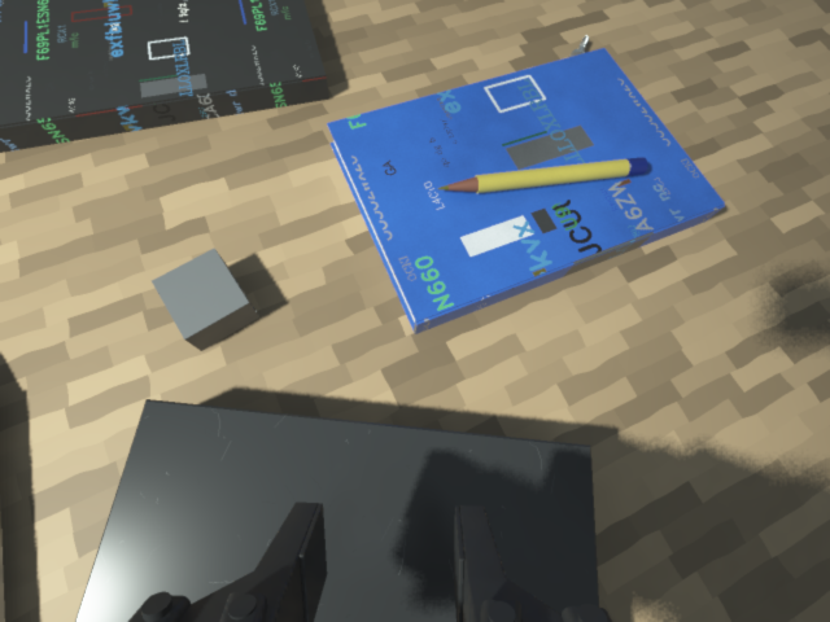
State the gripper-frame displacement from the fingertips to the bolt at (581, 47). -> right: 102 millimeters, up: 178 millimeters and forward: 212 millimeters
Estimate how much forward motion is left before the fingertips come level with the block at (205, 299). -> approx. 85 millimeters
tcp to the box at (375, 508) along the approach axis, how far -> approx. 36 millimeters
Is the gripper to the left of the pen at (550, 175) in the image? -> yes
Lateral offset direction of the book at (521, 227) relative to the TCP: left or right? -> right
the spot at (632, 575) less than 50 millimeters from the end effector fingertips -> no
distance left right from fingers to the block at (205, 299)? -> left: 85 millimeters
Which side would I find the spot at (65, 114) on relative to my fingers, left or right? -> left
